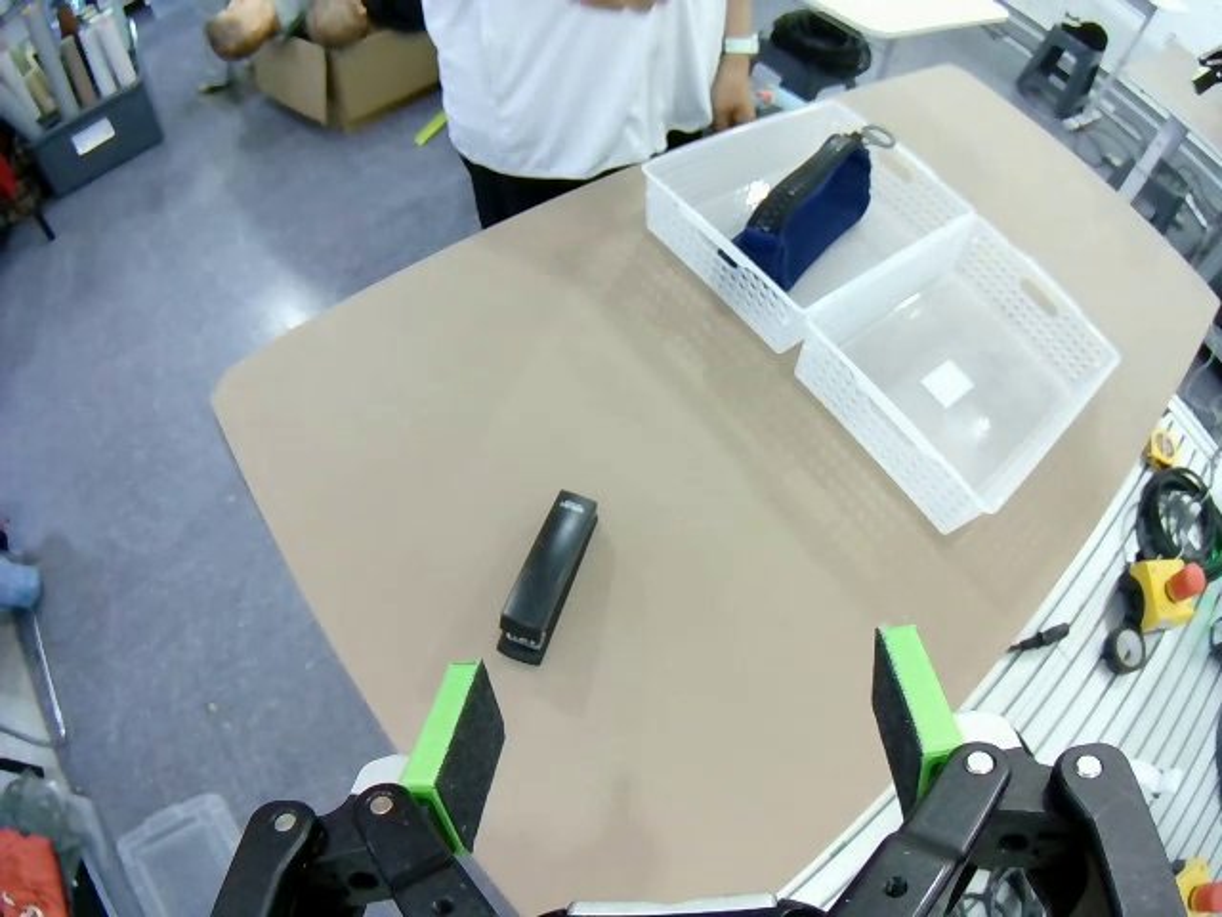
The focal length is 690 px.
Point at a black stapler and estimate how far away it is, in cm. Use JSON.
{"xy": [548, 574], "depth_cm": 44.6}
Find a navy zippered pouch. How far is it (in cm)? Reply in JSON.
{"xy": [808, 191], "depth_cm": 57.3}
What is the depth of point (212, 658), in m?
1.283
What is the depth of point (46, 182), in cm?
191.0
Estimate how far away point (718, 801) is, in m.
0.430
